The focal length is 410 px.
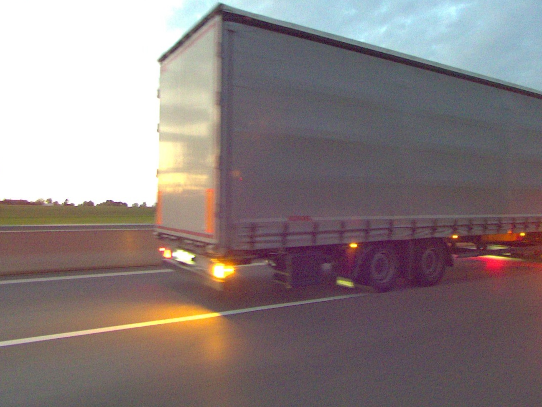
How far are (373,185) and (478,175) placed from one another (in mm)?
3044

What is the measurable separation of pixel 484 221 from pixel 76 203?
7766mm

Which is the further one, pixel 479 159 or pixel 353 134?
pixel 479 159

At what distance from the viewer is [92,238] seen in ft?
14.6

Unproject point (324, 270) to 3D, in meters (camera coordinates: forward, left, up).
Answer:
(6.34, -0.81, -0.98)

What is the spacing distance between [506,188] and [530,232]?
2141mm

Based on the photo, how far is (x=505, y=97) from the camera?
29.8ft

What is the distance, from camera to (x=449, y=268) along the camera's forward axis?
1017 centimetres

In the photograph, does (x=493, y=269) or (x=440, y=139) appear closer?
(x=440, y=139)

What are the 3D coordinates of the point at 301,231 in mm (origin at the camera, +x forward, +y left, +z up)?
(6009, -429, -394)

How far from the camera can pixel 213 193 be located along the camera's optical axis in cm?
532

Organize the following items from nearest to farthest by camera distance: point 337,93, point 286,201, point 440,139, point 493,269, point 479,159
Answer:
point 286,201 < point 337,93 < point 440,139 < point 479,159 < point 493,269

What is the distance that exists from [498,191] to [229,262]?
6.45m

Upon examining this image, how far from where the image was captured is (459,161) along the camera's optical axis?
824 cm

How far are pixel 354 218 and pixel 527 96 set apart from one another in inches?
225

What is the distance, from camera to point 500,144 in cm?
902

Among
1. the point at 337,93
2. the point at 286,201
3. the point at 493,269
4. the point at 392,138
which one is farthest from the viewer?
the point at 493,269

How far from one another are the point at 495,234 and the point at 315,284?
5.95 m

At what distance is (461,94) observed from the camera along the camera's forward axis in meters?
8.19

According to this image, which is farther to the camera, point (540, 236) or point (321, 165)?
point (540, 236)

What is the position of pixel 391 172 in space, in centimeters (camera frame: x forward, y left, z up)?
(713, -202, 49)

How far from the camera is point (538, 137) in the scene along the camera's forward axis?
9.89 m

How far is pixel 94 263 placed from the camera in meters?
4.57
